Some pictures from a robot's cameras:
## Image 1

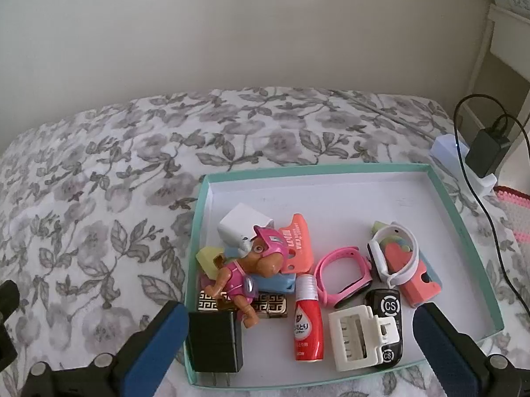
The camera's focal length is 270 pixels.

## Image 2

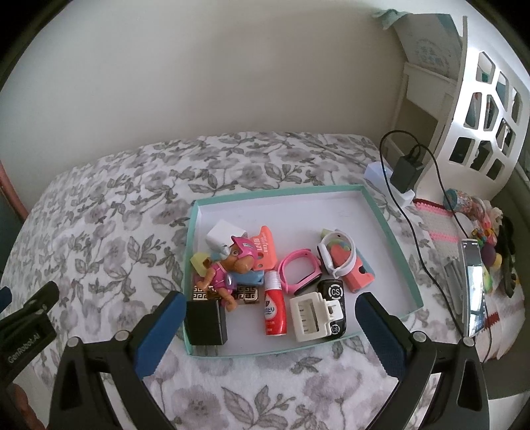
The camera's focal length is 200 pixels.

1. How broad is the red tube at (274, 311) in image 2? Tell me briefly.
The red tube at (274, 311) in image 2 is approximately 2.2 centimetres in width.
